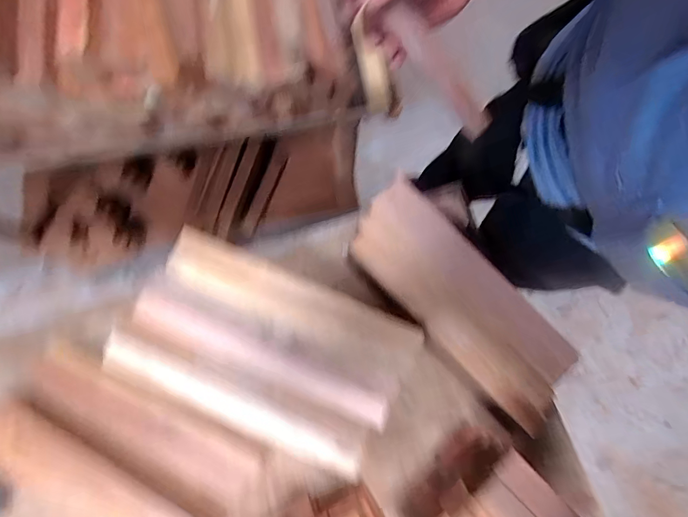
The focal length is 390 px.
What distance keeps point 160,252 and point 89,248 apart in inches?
7.06

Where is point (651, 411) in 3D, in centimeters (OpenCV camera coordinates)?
(96.1, 47.6, 121.9)

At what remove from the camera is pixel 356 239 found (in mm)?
528

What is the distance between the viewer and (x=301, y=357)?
460 mm

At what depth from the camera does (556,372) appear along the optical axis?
0.495m

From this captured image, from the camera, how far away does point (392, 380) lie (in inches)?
17.88

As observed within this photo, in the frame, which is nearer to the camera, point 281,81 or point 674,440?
point 281,81

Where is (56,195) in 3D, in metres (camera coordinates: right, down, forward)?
(-0.740, -0.162, 1.004)

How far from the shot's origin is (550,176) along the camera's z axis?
418mm

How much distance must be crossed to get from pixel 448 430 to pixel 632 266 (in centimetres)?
33.6

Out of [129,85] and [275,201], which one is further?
[275,201]

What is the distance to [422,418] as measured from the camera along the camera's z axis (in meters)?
0.543

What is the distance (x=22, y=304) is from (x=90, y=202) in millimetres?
509

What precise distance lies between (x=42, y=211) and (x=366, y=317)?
0.986 meters

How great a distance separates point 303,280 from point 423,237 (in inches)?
6.71

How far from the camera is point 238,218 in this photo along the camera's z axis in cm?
109.4

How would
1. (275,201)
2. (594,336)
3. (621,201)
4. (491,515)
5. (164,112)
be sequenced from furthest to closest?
(594,336), (275,201), (164,112), (491,515), (621,201)

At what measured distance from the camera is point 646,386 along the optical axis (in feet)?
4.007

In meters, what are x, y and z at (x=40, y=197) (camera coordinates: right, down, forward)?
(-0.767, -0.154, 0.987)

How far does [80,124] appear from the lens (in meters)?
0.542

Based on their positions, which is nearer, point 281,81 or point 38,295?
point 281,81

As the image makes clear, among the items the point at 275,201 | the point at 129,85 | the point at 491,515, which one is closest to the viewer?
the point at 491,515

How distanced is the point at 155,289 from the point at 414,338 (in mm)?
316
